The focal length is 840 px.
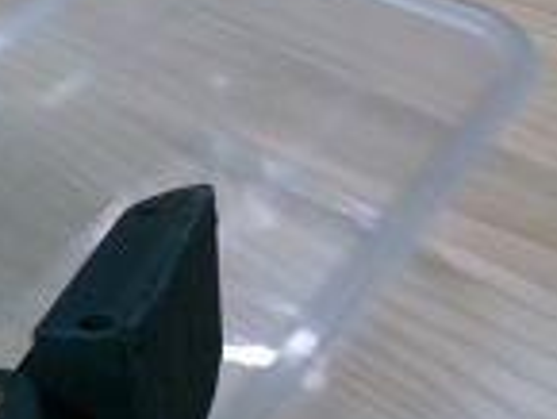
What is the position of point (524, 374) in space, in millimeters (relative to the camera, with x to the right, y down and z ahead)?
(60, 40, 199)

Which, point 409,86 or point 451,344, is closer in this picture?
point 451,344

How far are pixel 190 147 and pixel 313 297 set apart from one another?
2.71 inches

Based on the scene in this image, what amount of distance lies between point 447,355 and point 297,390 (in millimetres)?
38

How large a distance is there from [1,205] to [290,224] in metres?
0.08

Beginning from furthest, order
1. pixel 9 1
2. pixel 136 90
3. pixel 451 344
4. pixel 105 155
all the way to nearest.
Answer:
pixel 9 1 → pixel 136 90 → pixel 105 155 → pixel 451 344

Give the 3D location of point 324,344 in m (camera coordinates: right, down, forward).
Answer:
(0.012, 0.034, 0.209)

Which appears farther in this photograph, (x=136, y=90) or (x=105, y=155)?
(x=136, y=90)

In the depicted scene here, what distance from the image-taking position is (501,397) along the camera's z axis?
19.5cm

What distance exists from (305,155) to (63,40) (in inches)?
4.11

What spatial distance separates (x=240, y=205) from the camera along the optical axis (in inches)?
9.55

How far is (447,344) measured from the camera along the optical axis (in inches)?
8.13

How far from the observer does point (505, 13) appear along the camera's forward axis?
0.30 meters

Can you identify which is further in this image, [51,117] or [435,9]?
[435,9]

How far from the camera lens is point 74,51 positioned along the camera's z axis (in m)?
0.30

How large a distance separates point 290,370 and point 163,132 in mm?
96

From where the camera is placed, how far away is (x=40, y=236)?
241 mm

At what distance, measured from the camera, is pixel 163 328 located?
0.261 ft

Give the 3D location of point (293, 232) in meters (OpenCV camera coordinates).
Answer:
(0.005, 0.007, 0.234)

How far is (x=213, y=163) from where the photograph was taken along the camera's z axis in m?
0.26

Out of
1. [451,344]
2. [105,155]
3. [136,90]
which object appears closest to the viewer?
[451,344]

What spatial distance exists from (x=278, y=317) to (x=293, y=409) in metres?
0.03

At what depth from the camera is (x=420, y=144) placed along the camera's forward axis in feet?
0.83
